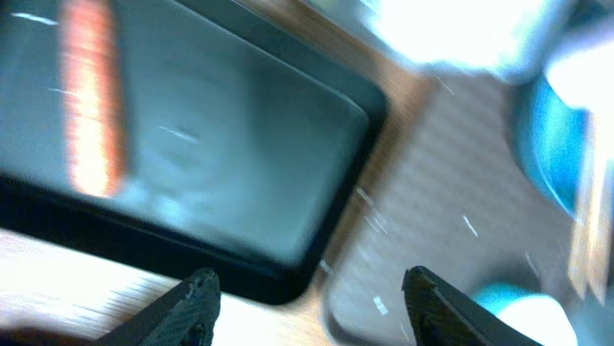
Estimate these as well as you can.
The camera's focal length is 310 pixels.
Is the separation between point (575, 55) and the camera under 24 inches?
Yes
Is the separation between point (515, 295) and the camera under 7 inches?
No
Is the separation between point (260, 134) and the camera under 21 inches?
Yes
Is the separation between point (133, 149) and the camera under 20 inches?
Yes
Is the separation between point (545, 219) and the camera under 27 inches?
Yes
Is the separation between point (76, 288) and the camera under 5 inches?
No
